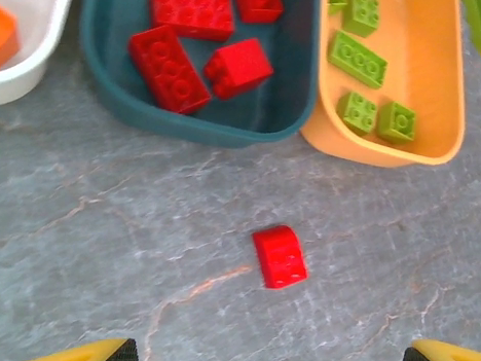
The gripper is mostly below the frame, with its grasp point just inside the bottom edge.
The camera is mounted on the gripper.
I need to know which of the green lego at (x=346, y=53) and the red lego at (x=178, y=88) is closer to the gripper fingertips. the red lego
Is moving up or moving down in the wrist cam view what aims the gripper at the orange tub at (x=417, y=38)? up
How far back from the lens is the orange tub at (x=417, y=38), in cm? 43.9 cm
